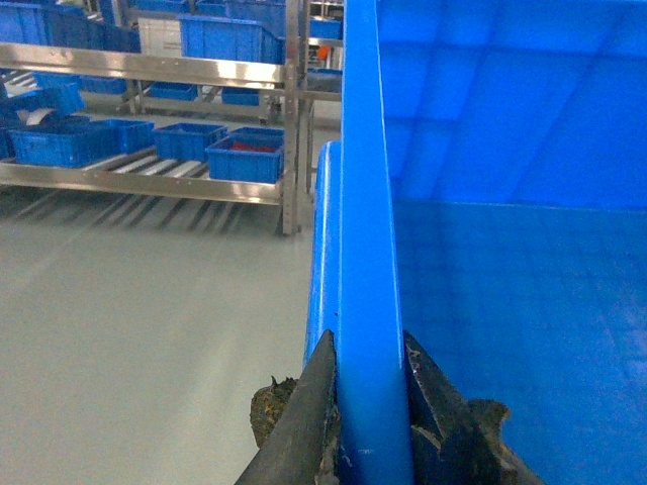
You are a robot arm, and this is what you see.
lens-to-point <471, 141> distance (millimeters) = 271
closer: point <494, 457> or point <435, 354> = point <494, 457>
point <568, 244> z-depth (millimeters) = 299
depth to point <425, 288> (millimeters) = 278
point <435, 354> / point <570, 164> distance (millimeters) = 165
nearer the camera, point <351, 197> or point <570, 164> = point <351, 197>
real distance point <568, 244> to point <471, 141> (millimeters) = 109
